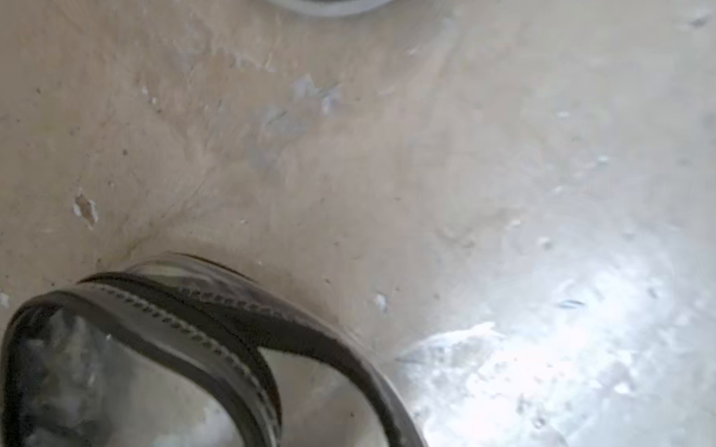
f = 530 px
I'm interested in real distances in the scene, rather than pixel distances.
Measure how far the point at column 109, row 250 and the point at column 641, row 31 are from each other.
Somewhere around 14.1 cm.
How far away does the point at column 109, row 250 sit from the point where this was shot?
Depth: 14.0 cm.
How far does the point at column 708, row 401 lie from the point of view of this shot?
The camera is 14.2 cm from the point at column 708, row 401.
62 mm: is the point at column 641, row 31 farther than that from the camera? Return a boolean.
true
